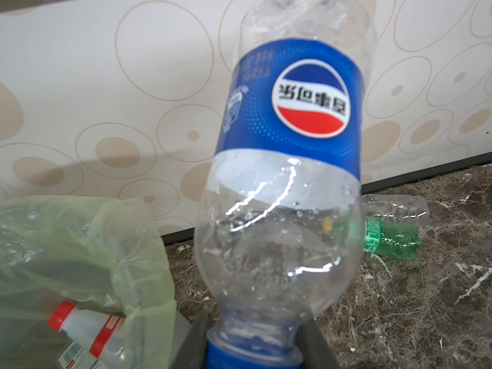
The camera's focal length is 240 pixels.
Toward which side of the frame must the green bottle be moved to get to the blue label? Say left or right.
Left
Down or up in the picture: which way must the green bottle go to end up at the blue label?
Up
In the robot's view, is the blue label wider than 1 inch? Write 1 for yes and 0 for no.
1
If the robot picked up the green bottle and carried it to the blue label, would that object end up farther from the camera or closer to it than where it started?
Closer
